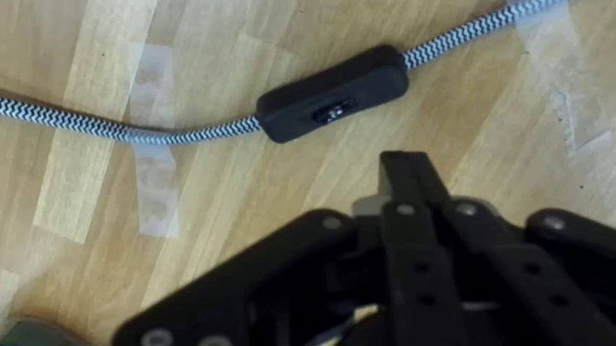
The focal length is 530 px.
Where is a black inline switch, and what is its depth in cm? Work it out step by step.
Position in the image: (365, 81)
Endpoints: (259, 122), (404, 65)
Span in the image = √((404 − 259)² + (122 − 65)²) = 156 px
Actual span ≈ 5.6 cm
Distance = focal length × actual span / span in the image = 530 × 5.6 / 156 = 19.0 cm
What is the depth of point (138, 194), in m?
0.23
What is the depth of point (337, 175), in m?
0.22
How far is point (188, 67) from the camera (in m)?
0.21
